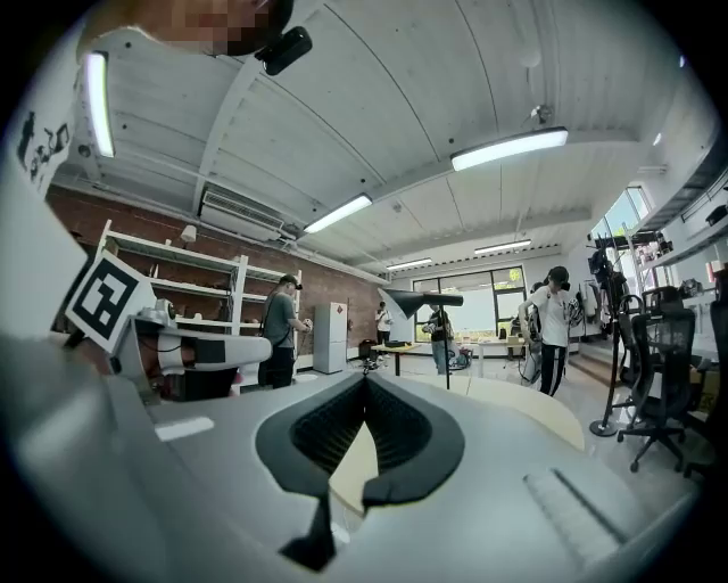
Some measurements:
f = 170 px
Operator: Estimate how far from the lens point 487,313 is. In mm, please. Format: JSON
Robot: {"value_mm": 4168}
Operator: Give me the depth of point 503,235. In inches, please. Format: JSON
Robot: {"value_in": 102.1}
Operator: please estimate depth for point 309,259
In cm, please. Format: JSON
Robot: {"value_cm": 357.9}
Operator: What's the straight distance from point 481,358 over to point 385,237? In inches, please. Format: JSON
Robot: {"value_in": 111.2}
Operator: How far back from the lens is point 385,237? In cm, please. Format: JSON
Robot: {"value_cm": 345.8}
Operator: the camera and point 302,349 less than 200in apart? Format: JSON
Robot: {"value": true}
